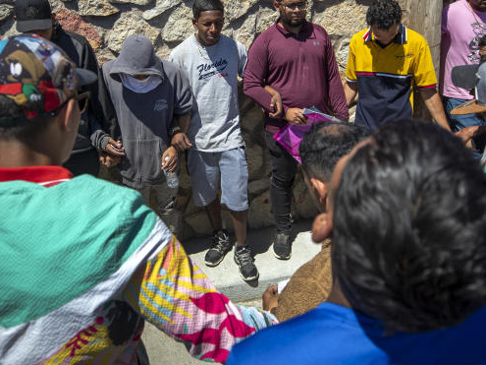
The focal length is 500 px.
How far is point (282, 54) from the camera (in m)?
2.220
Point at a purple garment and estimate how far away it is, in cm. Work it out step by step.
Location: (295, 72)
Edge pixels: (249, 48), (347, 101)
Size in the image = sqrt((347 - 249)**2 + (101 - 48)**2) = 111 px
Real size ~ 49.2 cm
Distance = focal length * real size / size in the image = 500 * 49.2 / 111 = 221.6 cm
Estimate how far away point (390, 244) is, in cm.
69.8
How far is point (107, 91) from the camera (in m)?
2.080
